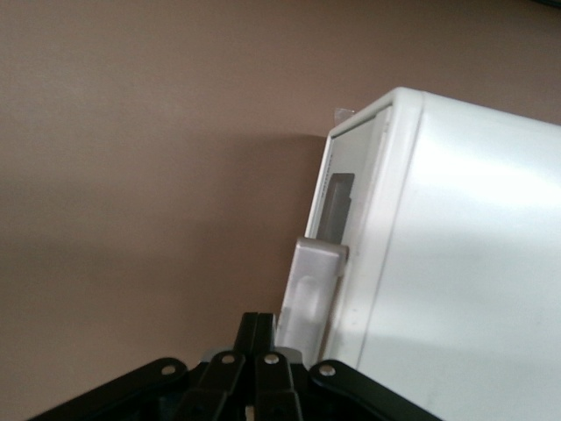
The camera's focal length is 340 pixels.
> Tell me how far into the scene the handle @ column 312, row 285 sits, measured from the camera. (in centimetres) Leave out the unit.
17.7
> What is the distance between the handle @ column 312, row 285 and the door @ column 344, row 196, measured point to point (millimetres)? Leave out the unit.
69
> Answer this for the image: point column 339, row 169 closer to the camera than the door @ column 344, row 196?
No.
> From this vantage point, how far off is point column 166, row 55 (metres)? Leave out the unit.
0.337
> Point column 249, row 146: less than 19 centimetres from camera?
No.
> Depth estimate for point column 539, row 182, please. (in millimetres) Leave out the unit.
163
